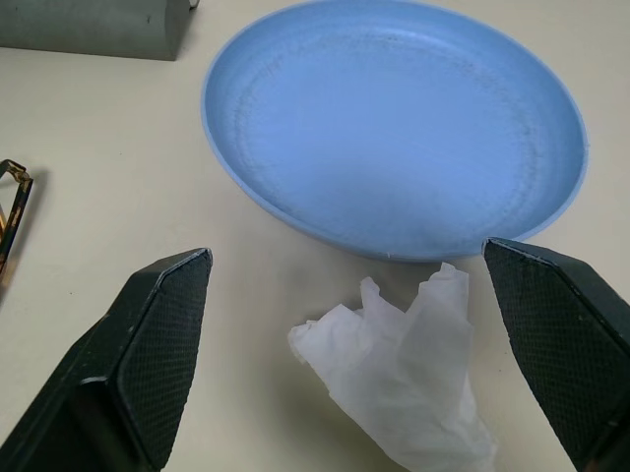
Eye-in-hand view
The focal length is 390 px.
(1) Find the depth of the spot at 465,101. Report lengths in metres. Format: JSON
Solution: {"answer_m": 0.234}
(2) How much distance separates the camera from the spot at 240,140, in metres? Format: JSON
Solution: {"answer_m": 0.200}
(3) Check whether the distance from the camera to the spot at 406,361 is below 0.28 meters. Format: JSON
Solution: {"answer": true}
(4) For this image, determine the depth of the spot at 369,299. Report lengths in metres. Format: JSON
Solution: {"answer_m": 0.139}
